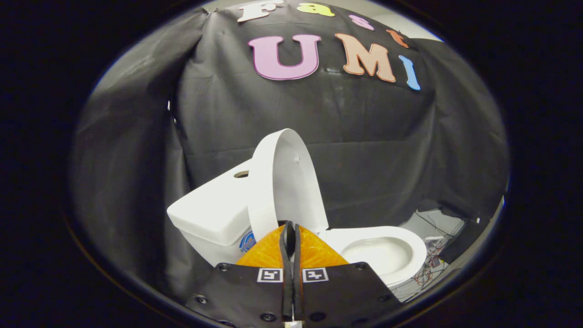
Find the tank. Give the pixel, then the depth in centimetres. (214, 209), 16.1 cm
